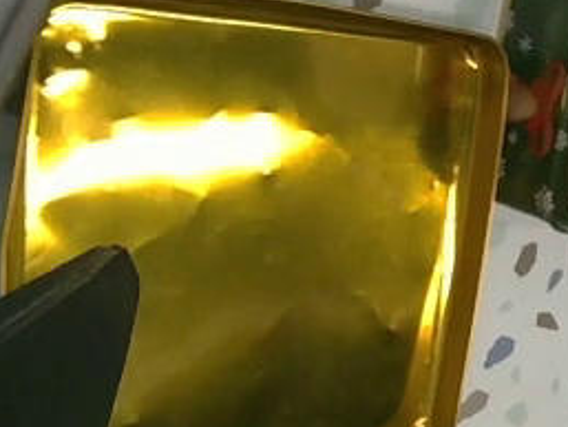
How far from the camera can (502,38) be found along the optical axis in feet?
1.083

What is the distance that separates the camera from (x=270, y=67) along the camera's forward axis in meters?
0.280

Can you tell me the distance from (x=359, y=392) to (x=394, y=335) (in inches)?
1.00

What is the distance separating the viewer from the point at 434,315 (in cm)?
34.6

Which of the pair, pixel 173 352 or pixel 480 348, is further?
pixel 480 348

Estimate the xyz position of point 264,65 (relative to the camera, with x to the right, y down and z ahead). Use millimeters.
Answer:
(-6, -48, 278)

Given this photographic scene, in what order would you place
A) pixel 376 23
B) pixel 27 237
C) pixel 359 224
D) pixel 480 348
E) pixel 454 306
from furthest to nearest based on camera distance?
1. pixel 480 348
2. pixel 454 306
3. pixel 359 224
4. pixel 376 23
5. pixel 27 237

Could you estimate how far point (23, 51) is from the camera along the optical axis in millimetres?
241

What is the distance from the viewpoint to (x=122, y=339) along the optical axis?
14.9cm

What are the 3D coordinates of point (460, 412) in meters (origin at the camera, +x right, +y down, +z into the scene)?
(0.077, 0.086, 0.376)

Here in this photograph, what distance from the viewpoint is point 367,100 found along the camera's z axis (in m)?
0.303

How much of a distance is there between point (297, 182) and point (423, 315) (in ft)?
0.280

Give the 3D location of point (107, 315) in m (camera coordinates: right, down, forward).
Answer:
(-0.027, 0.015, 0.141)

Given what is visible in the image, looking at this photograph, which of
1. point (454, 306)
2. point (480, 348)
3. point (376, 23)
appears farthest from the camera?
point (480, 348)

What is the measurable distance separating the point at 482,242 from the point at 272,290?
8.7 cm

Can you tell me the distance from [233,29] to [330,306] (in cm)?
10.9

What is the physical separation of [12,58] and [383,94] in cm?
12.6

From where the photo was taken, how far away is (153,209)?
0.274 meters

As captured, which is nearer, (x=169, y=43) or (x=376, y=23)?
(x=169, y=43)

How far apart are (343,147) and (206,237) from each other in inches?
2.26

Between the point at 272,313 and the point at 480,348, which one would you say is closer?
the point at 272,313

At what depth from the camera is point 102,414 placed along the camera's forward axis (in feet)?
0.459

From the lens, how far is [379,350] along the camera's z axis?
0.337m
